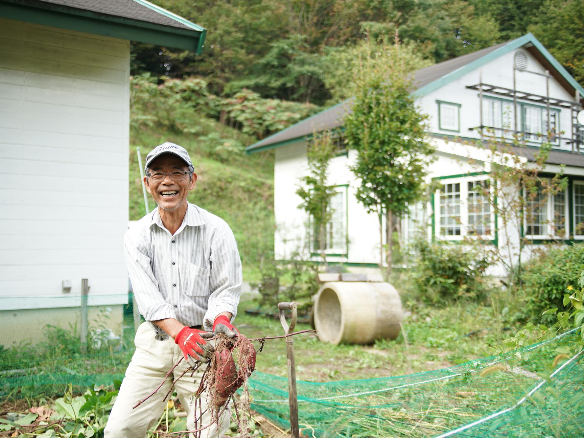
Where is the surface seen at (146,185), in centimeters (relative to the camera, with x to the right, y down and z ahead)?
(-85, -20, 291)

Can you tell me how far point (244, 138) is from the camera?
82.5 ft

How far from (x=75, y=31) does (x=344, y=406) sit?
5.23m

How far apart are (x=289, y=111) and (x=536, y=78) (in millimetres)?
11435

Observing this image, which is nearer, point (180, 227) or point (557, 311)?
point (180, 227)

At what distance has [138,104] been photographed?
21.2 meters

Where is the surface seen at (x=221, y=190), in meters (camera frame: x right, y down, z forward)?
(-2.89, -1.15, 20.34)

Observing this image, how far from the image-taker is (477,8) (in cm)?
1665

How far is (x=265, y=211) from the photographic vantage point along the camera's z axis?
1685 centimetres

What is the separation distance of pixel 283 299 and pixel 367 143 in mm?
3276

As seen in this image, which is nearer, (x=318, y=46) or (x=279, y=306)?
(x=279, y=306)

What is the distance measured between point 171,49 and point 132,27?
21469mm

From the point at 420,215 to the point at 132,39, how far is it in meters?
8.83

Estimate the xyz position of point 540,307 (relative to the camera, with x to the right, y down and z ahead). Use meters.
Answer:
(3.25, 1.15, 6.58)

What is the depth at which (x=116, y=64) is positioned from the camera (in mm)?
6187

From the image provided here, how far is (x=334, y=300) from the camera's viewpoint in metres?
8.09

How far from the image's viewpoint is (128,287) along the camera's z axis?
7.08 m

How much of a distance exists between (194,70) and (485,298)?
21.3m

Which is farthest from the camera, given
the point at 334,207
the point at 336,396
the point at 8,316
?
the point at 334,207

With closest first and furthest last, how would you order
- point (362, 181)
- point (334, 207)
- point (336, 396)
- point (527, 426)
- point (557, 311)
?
point (527, 426), point (336, 396), point (557, 311), point (362, 181), point (334, 207)

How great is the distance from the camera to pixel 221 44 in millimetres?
25847

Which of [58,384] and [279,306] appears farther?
[58,384]

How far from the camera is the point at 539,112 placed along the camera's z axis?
16.0 meters
